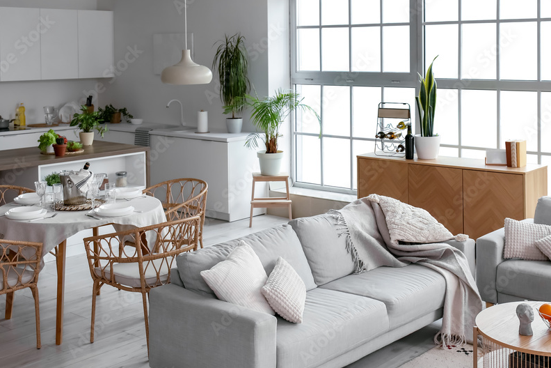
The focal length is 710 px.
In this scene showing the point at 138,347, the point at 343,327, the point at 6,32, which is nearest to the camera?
the point at 343,327

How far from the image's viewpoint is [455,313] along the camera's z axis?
4430mm

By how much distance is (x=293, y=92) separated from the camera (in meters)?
8.11

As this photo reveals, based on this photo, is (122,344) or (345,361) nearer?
(345,361)

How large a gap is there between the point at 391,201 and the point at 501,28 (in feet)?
8.14

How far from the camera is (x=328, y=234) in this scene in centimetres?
448

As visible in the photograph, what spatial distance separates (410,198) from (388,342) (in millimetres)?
2622

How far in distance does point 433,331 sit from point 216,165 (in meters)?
3.74

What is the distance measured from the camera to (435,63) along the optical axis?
6.90 metres

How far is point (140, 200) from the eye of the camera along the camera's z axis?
5067 millimetres

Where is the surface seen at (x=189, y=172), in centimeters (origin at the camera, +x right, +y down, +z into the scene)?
(-97, -13, 810)

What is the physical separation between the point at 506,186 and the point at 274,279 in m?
2.85

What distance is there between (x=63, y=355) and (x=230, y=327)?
4.91 feet

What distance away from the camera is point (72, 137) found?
9.09 metres

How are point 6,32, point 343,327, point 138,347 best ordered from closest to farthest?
1. point 343,327
2. point 138,347
3. point 6,32

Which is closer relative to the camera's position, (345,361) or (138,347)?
(345,361)

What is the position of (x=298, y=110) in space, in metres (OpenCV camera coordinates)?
(0.26, -0.83, 8.11)

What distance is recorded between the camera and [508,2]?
20.7 feet

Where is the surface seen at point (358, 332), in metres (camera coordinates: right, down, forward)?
(0.44, 0.78, 3.76)

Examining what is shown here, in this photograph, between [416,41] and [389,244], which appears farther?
[416,41]

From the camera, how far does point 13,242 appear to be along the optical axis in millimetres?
4193

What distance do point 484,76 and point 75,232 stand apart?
13.2 ft

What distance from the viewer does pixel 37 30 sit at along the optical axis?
8.62 metres
